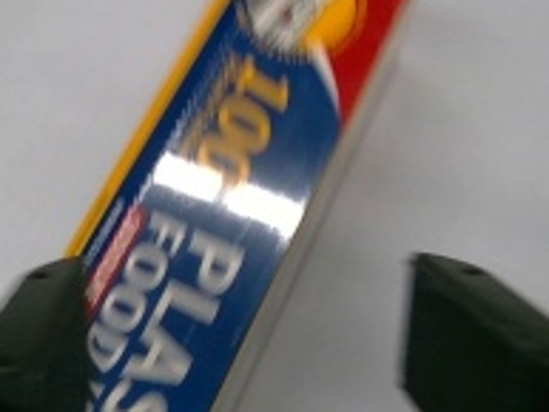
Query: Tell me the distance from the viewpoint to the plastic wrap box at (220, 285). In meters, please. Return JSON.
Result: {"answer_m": 0.148}
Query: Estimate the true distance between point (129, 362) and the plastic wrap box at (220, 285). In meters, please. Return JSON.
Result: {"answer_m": 0.028}
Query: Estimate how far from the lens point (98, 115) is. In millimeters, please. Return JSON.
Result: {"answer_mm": 226}
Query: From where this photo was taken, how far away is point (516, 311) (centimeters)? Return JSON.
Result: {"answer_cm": 8.2}
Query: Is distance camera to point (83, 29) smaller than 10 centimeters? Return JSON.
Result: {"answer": false}
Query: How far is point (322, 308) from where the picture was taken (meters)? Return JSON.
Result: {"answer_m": 0.202}
